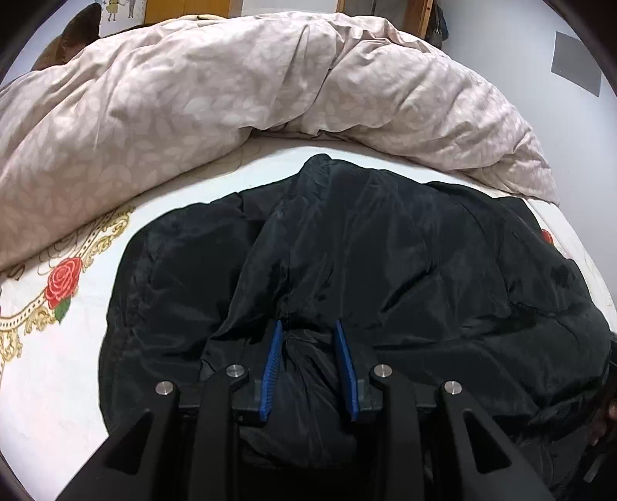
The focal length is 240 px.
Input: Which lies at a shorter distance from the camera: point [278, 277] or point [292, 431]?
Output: point [292, 431]
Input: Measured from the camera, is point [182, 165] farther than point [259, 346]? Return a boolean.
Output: true
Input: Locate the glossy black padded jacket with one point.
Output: [385, 262]
